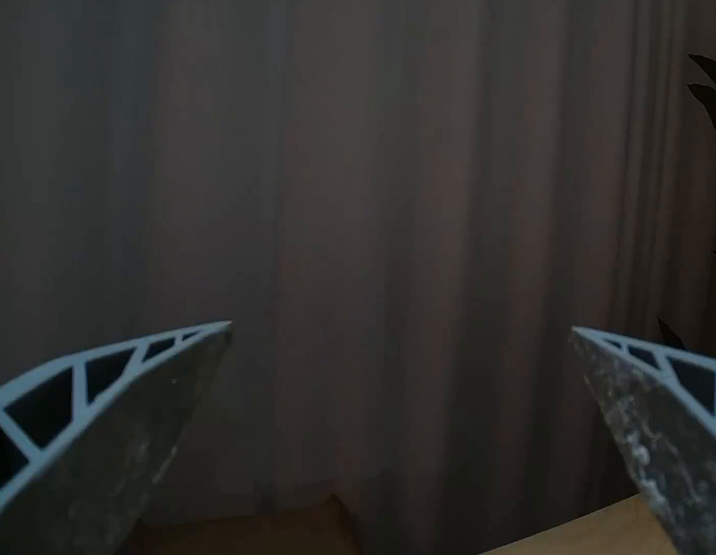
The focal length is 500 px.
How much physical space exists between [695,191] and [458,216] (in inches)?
28.61

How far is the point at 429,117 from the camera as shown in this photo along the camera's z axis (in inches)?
34.82

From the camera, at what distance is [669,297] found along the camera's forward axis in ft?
3.964

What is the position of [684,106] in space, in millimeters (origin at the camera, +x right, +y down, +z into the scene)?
(816, -407, 1101)

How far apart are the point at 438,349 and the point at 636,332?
0.553 m

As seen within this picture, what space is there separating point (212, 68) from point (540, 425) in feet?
3.309

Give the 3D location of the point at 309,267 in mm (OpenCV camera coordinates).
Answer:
(-88, -13, 904)

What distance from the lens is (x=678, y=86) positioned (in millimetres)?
1067

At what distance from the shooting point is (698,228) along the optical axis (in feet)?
3.926

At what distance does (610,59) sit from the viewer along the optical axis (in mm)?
979

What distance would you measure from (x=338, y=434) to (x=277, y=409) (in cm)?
13.5

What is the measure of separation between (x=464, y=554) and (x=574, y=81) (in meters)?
1.085

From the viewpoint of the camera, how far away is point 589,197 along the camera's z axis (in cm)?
103.7

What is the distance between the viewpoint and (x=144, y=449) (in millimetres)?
91

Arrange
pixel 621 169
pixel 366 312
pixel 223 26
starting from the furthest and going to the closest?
pixel 621 169 > pixel 366 312 > pixel 223 26

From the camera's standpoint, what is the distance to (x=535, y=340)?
3.497 ft

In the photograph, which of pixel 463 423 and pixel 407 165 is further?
pixel 463 423

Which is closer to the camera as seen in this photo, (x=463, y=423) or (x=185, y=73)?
(x=185, y=73)

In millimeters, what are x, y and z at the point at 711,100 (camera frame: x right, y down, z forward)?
(753, -358, 922)

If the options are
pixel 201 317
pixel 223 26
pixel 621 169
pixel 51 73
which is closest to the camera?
pixel 51 73

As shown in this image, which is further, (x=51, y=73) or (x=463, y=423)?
(x=463, y=423)

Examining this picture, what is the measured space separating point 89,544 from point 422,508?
1.119 metres

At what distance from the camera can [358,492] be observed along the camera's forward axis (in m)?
1.058
